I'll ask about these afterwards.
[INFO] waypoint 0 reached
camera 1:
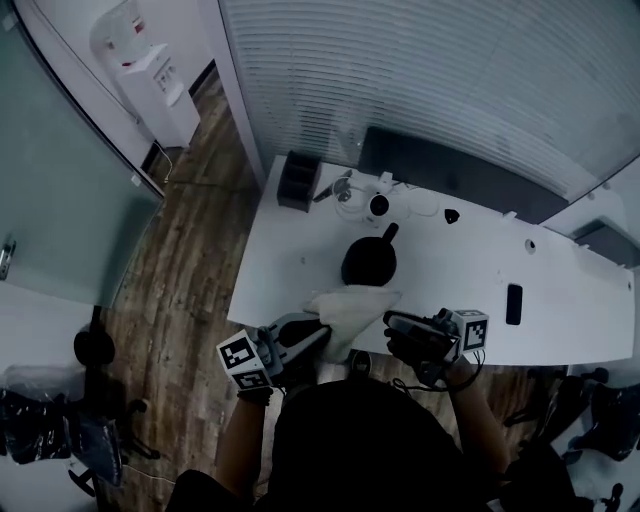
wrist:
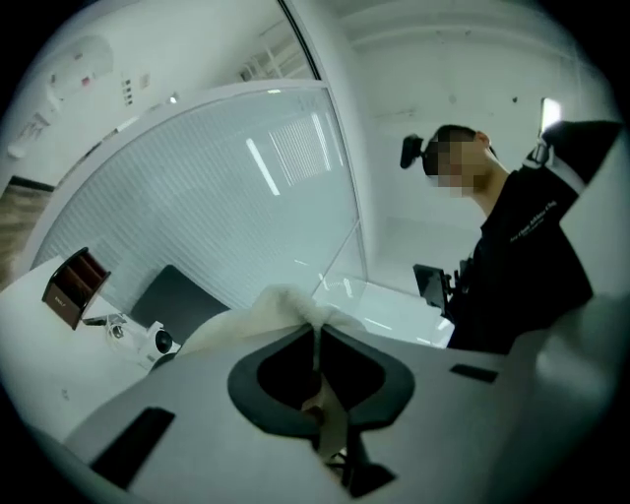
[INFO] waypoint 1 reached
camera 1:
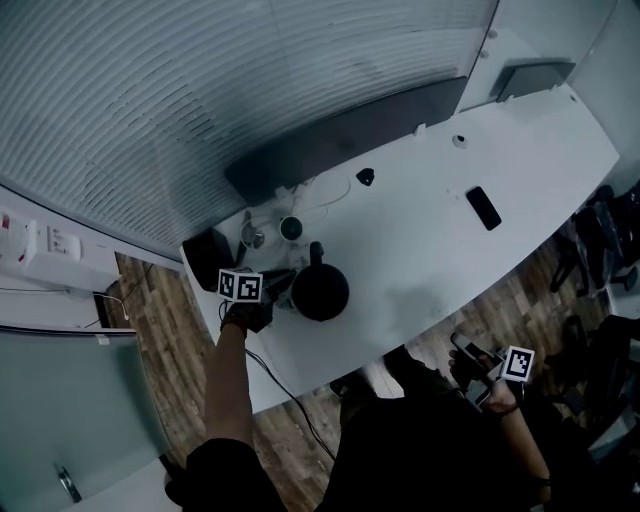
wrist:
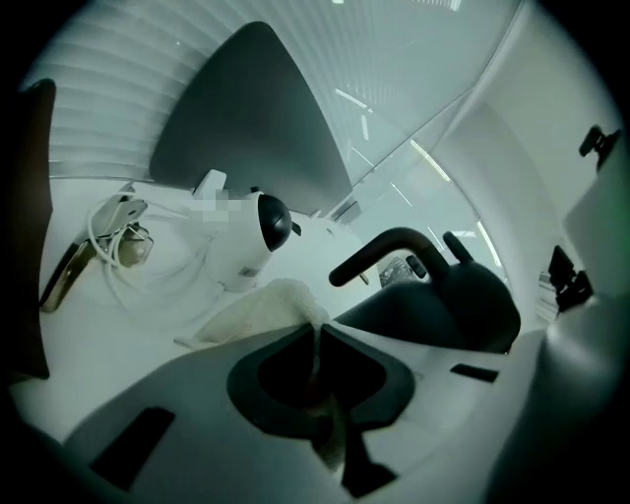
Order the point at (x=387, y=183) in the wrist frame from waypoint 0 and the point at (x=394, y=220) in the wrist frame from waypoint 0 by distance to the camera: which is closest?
The point at (x=387, y=183) in the wrist frame from waypoint 0
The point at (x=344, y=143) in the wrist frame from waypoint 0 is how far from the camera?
109.9 cm
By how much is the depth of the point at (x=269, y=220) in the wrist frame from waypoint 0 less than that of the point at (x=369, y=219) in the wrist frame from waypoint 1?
127.5 cm
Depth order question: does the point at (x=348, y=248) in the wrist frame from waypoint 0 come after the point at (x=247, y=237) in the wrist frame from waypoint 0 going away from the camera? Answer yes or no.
Yes
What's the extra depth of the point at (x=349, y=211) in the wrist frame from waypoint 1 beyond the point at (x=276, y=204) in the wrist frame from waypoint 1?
108.9 cm
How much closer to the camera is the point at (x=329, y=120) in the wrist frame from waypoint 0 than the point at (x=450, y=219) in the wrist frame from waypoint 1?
78.9 cm
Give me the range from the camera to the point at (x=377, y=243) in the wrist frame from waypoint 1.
14.6 cm
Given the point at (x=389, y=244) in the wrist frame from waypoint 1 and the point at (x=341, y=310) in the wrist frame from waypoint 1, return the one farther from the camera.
The point at (x=341, y=310) in the wrist frame from waypoint 1
